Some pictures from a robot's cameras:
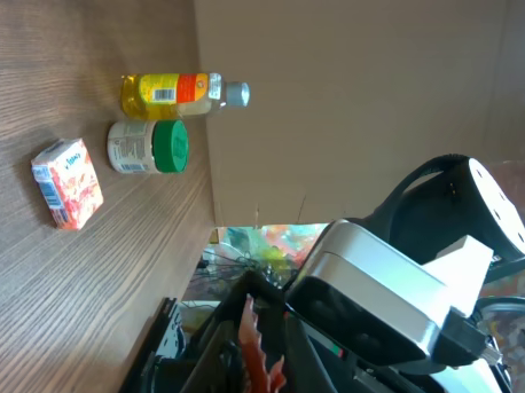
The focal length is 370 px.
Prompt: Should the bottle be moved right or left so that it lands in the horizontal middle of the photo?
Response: Right

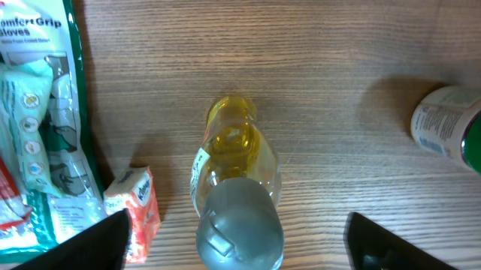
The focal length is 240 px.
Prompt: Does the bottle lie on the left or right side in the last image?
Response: Right

